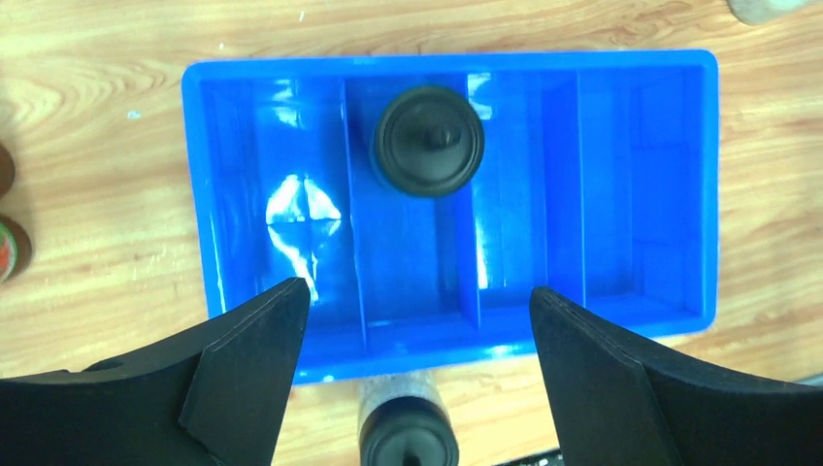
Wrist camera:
left or right to line up w/ the blue bin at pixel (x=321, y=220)?
My answer: left.
Distance from the jaw tips to the blue bin along the approach axis?
5.7 inches.
